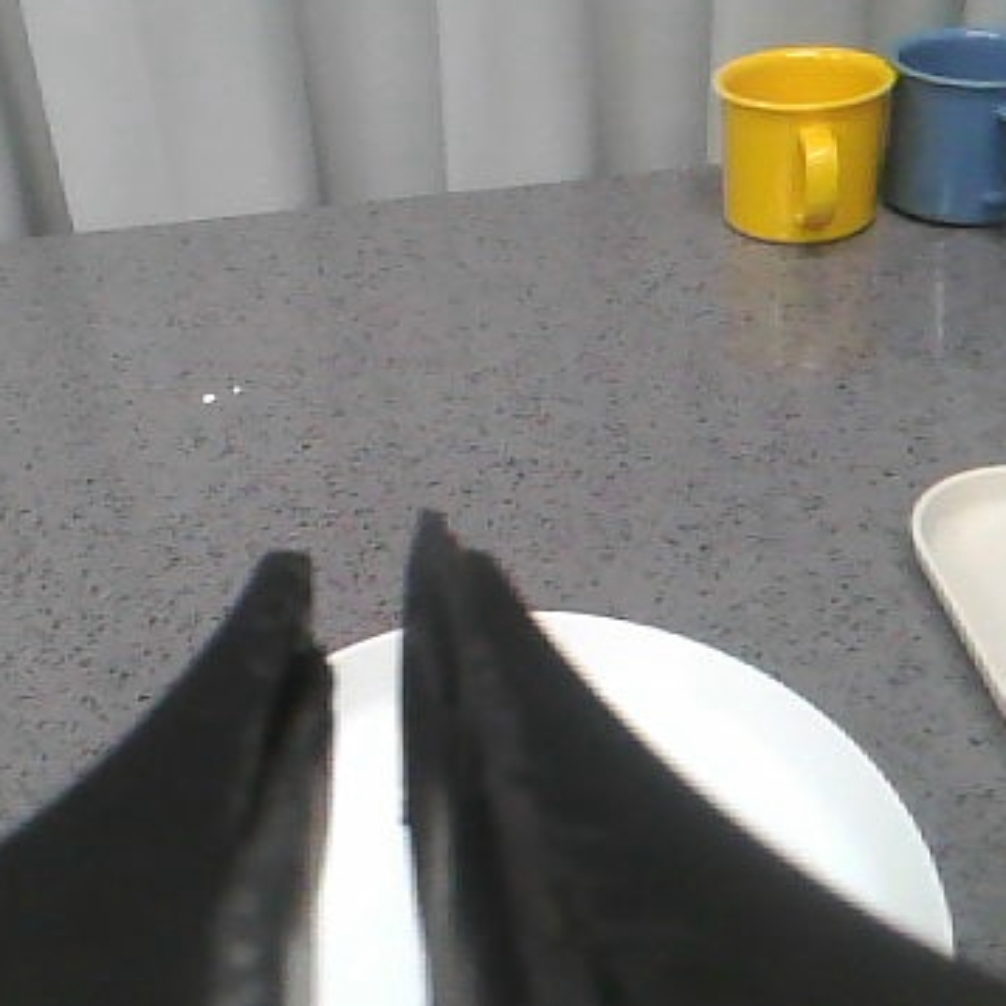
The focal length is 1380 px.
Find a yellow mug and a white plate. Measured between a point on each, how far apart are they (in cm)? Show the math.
Yellow mug: pixel (804, 105), depth ~ 58.3 cm
White plate: pixel (753, 745), depth ~ 35.4 cm
Gap across the image ~ 21.7 cm
Depth gap = 58.3 - 35.4 = 22.9 cm
Distance = sqrt(gap across the image**2 + depth gap**2) = sqrt(21.7**2 + 22.9**2) = 31.5 cm
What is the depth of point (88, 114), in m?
0.688
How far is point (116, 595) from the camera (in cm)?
45.5
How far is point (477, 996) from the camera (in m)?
0.082
